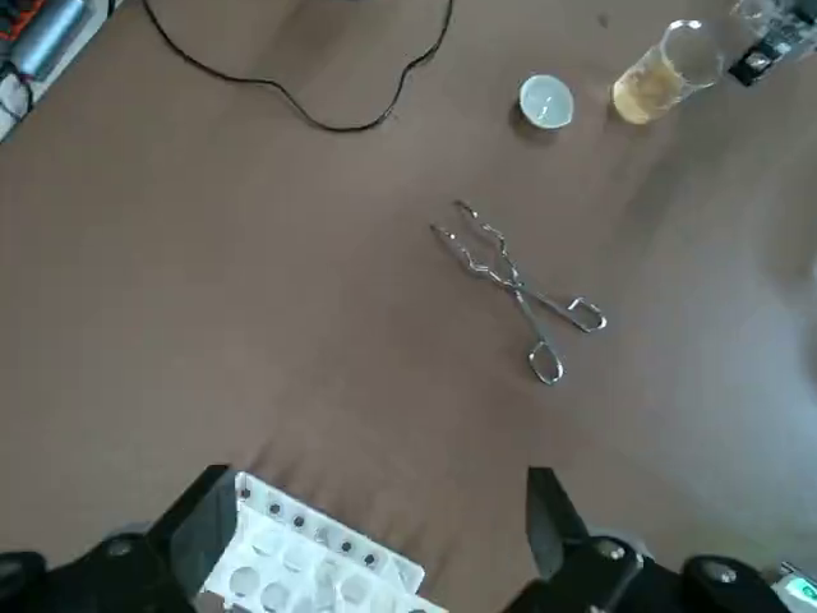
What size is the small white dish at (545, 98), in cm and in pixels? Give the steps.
Real size ≈ 6.5 cm
Edge pixels: (547, 75), (547, 128)
Size in pixels = 128 − 75 = 53 px
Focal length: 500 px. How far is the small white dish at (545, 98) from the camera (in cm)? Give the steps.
Distance = focal length × real size ÷ size in pixels = 500 × 6.5 ÷ 53 = 61.3 cm
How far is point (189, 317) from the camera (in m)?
0.501
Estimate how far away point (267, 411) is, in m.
0.508
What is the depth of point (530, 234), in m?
0.584
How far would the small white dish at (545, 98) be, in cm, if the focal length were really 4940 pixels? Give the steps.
Distance = focal length × real size ÷ size in pixels = 4940 × 6.5 ÷ 53 = 605.8 cm
